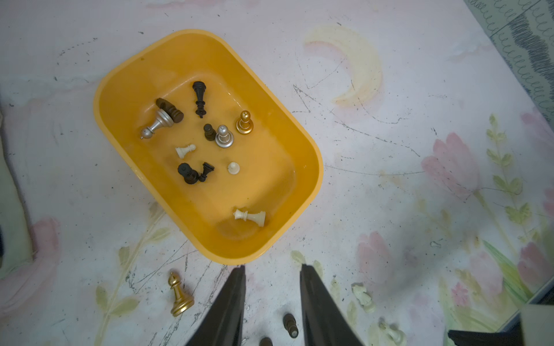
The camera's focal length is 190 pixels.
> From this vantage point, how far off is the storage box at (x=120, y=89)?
9 inches
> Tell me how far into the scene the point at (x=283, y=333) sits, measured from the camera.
9 inches
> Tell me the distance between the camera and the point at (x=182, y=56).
10 inches
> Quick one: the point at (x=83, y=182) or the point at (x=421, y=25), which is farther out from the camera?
The point at (x=421, y=25)
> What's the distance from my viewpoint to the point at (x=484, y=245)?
12 inches
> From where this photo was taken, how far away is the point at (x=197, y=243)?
7 inches
